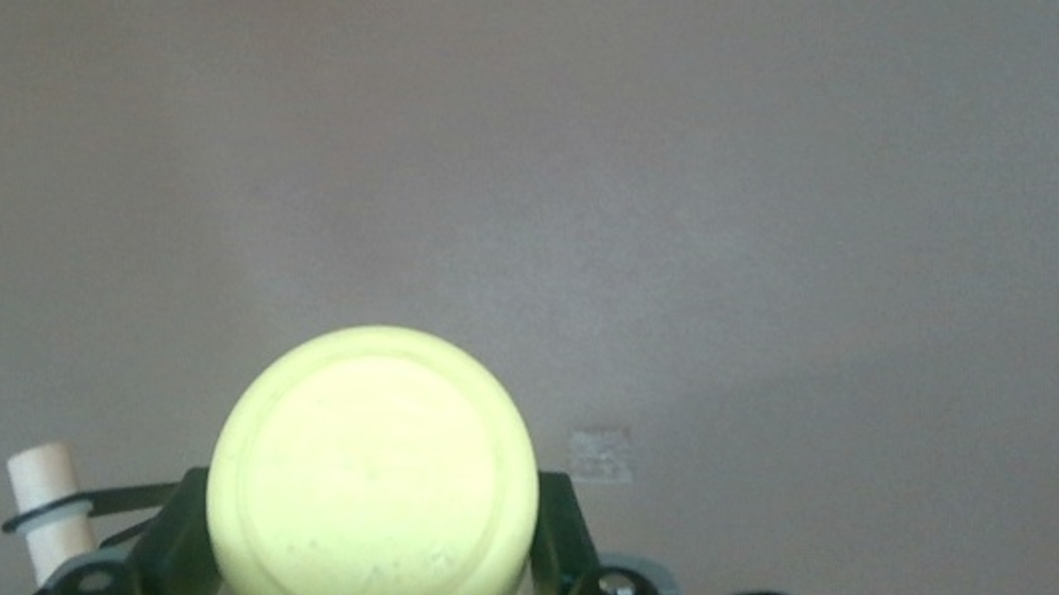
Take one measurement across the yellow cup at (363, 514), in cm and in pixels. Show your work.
Real size ≈ 5.1 cm
Endpoints: (208, 514), (536, 514)
Size in pixels = 536 − 208 = 328 px
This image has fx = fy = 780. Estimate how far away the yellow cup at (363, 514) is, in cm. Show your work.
Depth = focal length × real size ÷ size in pixels = 780 × 5.1 ÷ 328 = 12.1 cm
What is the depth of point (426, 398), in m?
0.123
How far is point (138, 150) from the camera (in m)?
0.395
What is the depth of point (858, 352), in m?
0.346
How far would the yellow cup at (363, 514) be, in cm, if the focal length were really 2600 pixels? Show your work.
Depth = focal length × real size ÷ size in pixels = 2600 × 5.1 ÷ 328 = 40.4 cm
